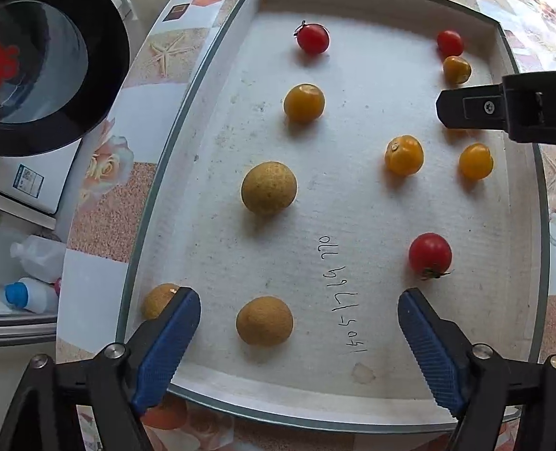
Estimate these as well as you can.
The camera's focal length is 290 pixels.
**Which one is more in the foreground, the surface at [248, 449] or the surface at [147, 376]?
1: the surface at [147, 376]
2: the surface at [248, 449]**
1

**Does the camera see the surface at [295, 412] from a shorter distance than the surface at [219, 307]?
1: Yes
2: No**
1

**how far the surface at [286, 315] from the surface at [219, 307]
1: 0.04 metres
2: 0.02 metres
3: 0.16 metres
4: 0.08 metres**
1

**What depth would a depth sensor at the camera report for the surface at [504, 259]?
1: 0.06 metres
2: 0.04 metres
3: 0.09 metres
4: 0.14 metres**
4

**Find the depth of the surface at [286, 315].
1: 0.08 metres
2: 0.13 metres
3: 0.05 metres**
2

